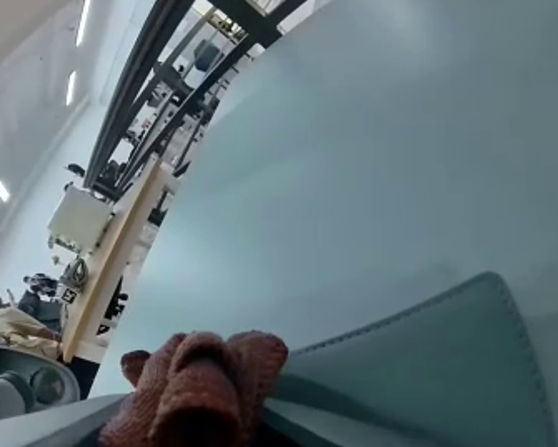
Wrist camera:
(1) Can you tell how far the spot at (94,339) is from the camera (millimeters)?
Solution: 595 mm
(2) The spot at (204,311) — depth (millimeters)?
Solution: 185 mm
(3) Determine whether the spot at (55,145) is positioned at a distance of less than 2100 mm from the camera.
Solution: no
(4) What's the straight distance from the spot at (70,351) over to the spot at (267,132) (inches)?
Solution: 32 in
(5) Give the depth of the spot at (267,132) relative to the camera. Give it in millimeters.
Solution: 288 mm
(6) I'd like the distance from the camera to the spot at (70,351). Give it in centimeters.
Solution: 52 cm
